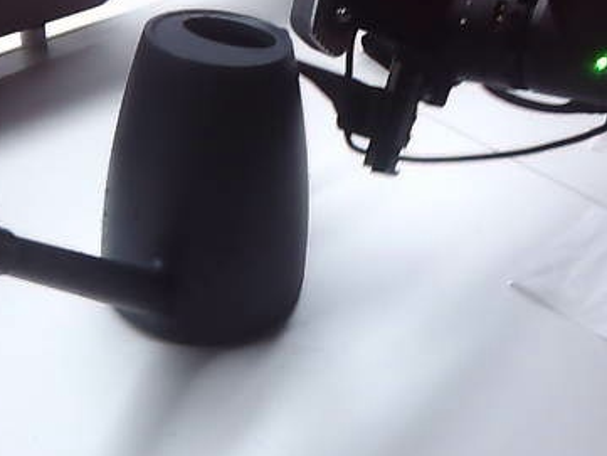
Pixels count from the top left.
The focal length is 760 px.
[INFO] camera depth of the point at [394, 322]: 50.3 cm
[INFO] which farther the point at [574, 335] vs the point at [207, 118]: the point at [574, 335]
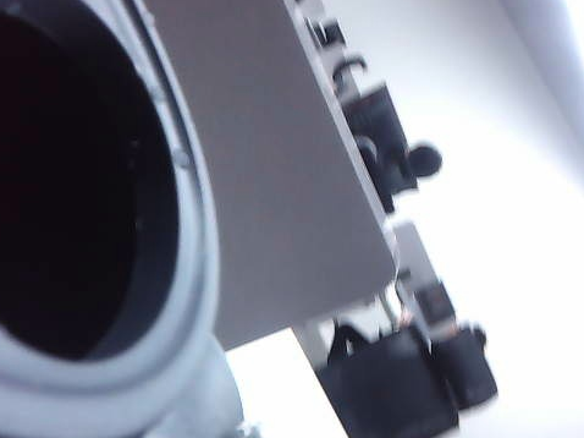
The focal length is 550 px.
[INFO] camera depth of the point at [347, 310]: 43.4 cm
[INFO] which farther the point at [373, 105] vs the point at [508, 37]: the point at [508, 37]
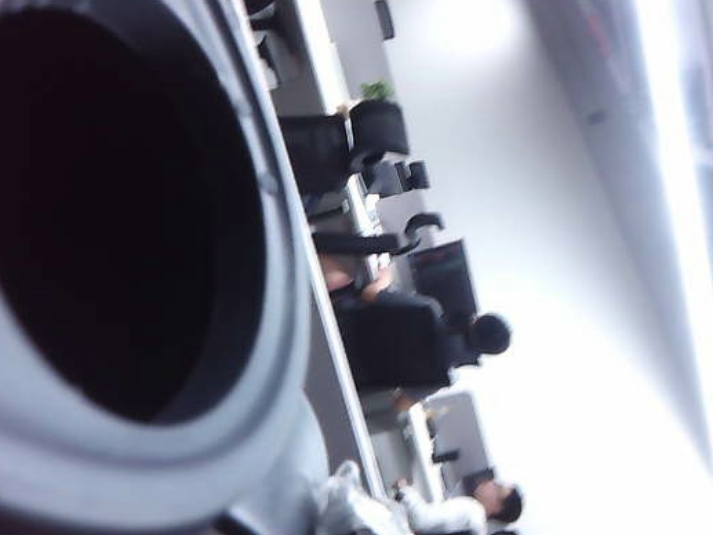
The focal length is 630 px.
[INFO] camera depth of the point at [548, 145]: 454.1 cm
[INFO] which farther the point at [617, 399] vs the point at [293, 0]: the point at [617, 399]
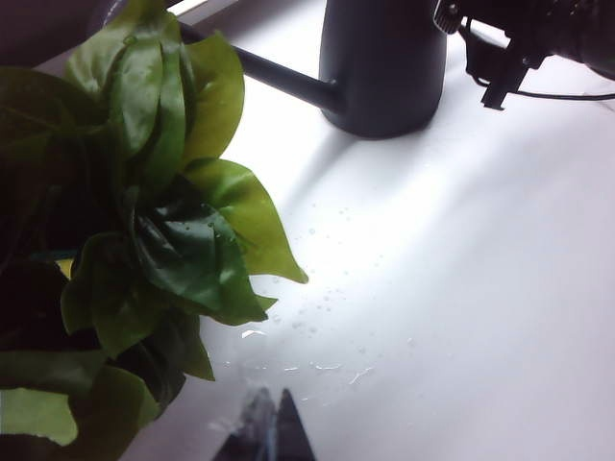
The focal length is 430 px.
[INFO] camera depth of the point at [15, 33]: 50.0 cm
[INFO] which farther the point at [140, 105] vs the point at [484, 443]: the point at [484, 443]
